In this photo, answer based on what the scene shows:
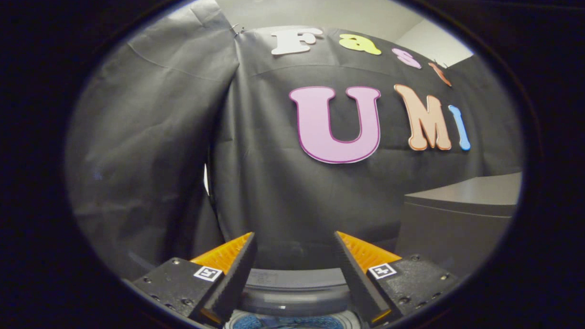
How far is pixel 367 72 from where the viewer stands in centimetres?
34.8

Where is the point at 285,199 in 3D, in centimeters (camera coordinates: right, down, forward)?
(-1.5, 8.4, 32.3)

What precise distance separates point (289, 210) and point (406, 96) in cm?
47.2

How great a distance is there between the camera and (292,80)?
1.197 feet

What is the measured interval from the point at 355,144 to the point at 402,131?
0.150 m

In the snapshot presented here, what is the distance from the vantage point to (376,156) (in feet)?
1.049

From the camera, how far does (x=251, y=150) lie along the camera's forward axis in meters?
0.347

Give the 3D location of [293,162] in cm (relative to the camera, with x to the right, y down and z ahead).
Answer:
(0.2, -0.5, 33.5)

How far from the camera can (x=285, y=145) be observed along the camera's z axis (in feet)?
1.125

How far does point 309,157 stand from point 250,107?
20.9 centimetres

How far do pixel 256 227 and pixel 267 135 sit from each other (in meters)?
0.240

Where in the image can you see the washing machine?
(294, 284)

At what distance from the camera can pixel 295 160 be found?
335 mm

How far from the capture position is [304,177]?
0.328 meters

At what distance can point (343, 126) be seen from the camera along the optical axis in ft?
1.105
